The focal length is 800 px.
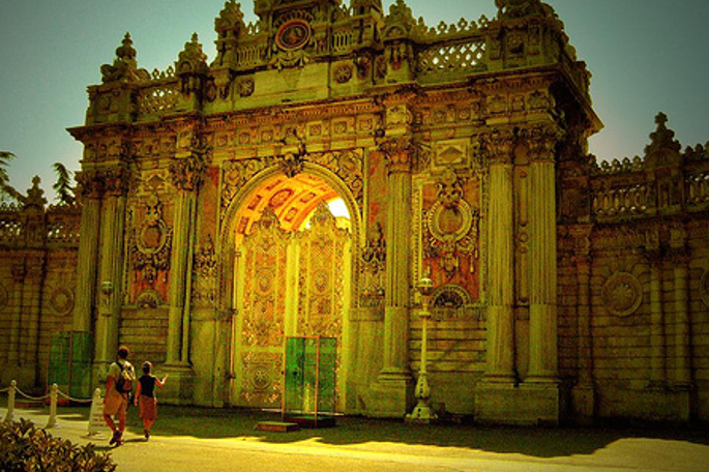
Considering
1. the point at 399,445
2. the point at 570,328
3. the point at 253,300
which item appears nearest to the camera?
the point at 399,445

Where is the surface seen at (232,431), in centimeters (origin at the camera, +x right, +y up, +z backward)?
(-247, -394, -1605)

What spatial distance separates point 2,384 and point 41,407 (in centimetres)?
611

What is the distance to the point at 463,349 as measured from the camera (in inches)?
771

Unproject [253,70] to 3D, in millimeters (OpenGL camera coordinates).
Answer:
(-2993, 4870, -23513)

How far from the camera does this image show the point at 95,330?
2388cm

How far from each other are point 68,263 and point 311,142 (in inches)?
375

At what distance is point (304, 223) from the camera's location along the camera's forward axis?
84.3 ft

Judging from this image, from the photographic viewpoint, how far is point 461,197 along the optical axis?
20345 millimetres

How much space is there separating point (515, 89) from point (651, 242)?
4.96 meters

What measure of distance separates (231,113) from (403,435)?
37.8ft

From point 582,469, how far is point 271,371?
12825mm

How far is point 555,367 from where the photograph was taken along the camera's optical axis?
18.5 meters

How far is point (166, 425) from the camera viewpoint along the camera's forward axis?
657 inches

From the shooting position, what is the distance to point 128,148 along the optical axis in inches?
974

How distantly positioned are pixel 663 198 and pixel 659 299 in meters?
2.36

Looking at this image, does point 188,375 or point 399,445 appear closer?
point 399,445

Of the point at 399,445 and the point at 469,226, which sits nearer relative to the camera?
the point at 399,445

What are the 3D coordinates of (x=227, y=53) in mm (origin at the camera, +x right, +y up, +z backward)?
(-3809, 5464, -23836)

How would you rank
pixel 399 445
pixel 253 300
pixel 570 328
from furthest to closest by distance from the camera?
pixel 253 300, pixel 570 328, pixel 399 445

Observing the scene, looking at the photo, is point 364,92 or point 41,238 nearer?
point 364,92

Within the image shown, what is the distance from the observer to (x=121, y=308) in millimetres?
23968

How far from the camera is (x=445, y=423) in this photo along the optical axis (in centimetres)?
1848
